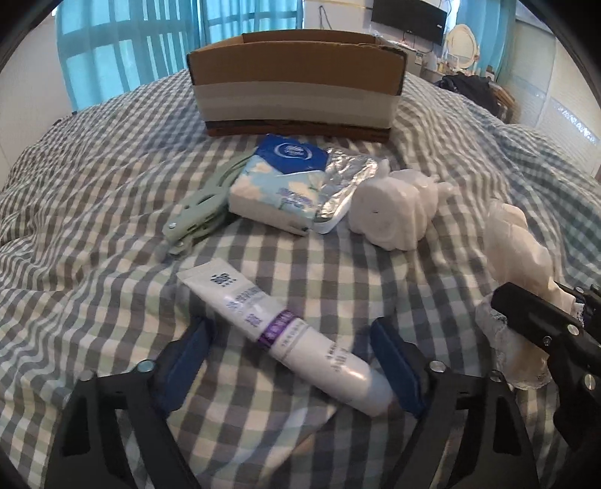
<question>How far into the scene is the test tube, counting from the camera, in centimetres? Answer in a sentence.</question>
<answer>I don't see any test tube in this image.</answer>
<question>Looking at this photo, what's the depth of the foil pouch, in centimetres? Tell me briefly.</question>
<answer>16.5 cm or so.</answer>
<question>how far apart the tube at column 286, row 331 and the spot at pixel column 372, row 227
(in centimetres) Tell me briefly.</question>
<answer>Looks like 8.1 cm.</answer>
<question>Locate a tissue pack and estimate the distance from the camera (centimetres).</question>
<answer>column 280, row 181, 13.3 cm</answer>
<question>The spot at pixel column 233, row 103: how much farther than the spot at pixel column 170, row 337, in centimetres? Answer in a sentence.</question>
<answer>That's about 10.2 cm.</answer>
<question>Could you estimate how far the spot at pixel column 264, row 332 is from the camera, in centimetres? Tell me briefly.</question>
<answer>Around 9.1 cm.</answer>
